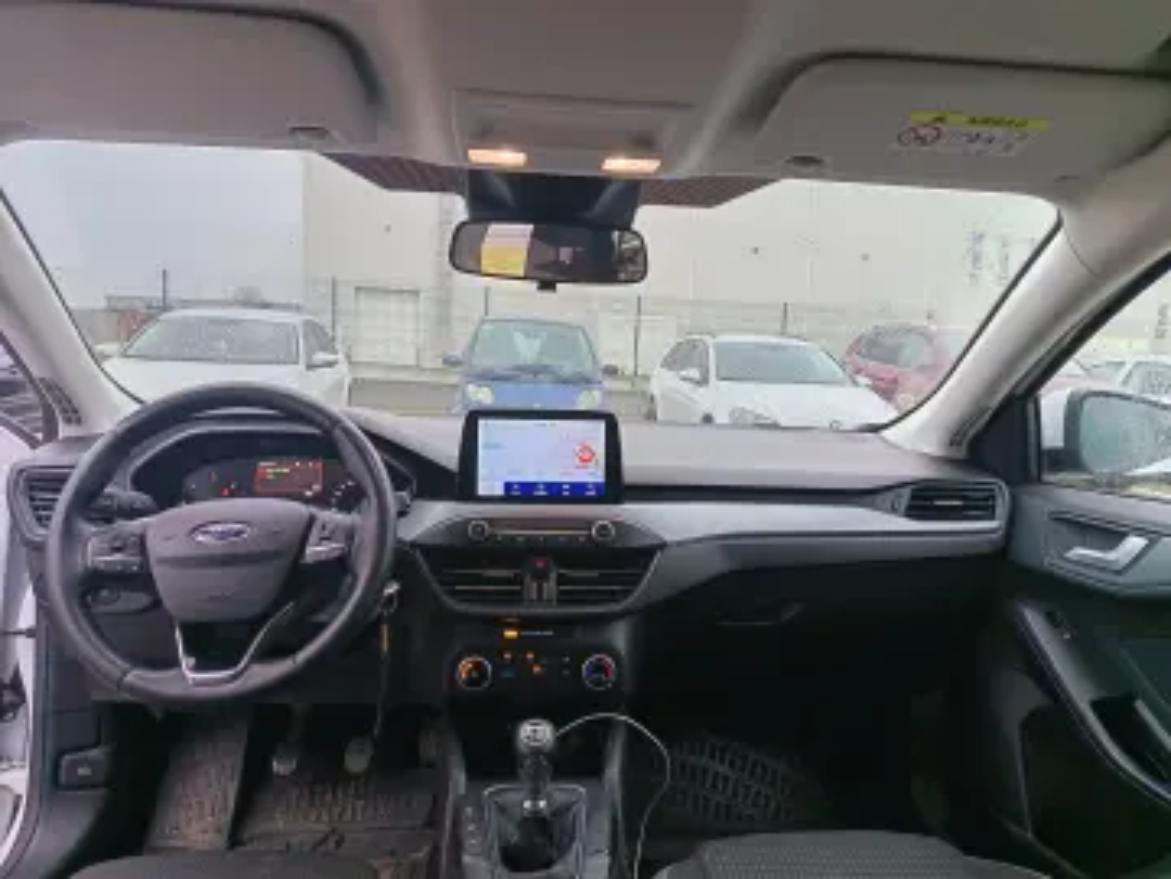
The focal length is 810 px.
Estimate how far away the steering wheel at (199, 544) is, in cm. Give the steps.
Endpoints: (45, 544), (397, 544)
True span ≈ 40.2 cm
Span in pixels = 397 - 45 = 352 px
Depth = focal length · true span / span in pixels = 810 · 40.2 / 352 = 92.5 cm
